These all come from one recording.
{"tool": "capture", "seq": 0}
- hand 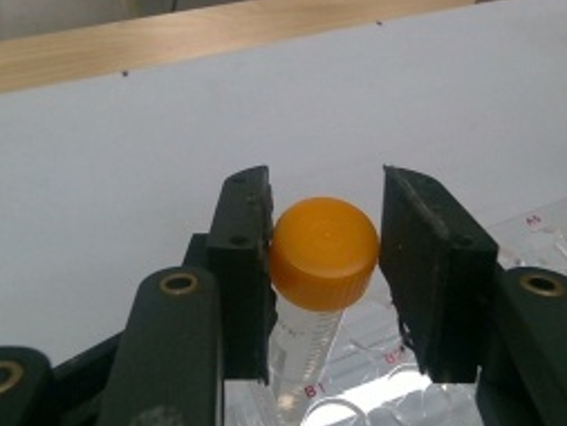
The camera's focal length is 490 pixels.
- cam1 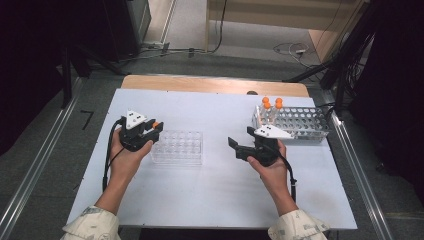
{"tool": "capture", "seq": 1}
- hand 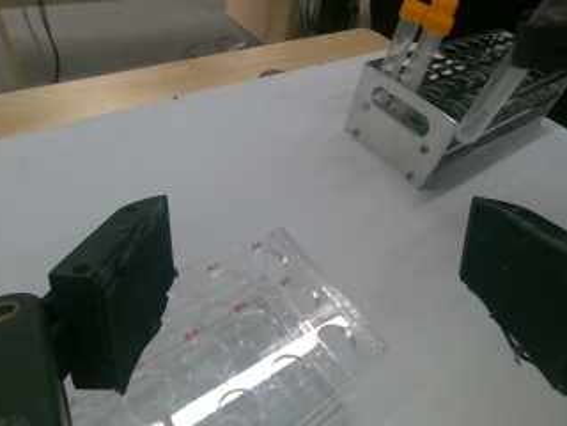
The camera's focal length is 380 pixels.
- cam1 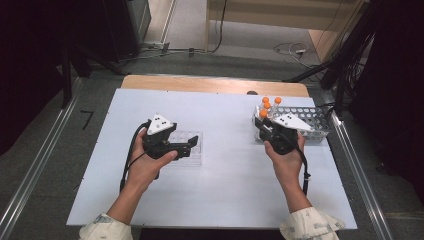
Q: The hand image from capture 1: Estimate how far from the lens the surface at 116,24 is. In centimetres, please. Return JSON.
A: {"value_cm": 194.8}
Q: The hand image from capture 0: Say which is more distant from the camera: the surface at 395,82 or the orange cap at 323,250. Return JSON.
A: {"value": "surface at 395,82"}
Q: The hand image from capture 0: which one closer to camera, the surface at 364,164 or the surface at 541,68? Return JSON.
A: {"value": "surface at 364,164"}
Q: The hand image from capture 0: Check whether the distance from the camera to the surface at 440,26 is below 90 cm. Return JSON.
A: {"value": true}
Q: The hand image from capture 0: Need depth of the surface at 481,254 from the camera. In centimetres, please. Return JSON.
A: {"value_cm": 6.9}
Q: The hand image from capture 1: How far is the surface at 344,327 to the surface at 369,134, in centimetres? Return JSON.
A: {"value_cm": 24.4}
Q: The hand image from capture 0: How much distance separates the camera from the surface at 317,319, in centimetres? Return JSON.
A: {"value_cm": 9.2}
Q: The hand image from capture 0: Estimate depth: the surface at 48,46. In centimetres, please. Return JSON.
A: {"value_cm": 37.3}
